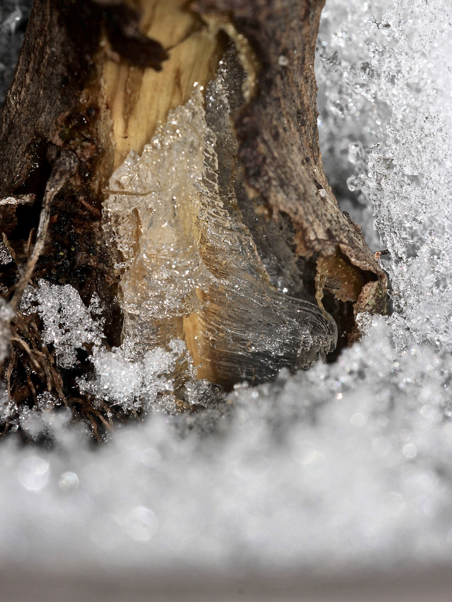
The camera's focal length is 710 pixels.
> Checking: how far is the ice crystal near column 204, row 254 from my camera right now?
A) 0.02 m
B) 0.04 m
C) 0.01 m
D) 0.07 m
D
